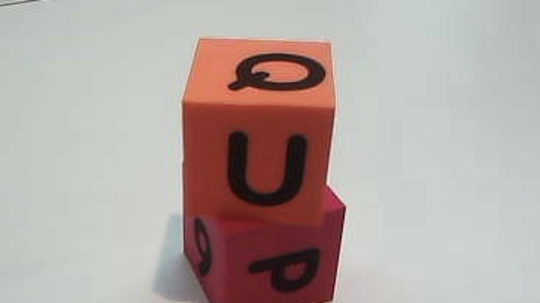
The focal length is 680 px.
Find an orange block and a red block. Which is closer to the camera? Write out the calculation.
Orange block: at (258, 130), depth ≈ 23.3 cm
Red block: at (267, 255), depth ≈ 26.4 cm
Compare the depths: 23.3 < 26.4
Closer: orange block
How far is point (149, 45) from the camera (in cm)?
51.0
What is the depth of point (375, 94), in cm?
43.7
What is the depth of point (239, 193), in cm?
24.9
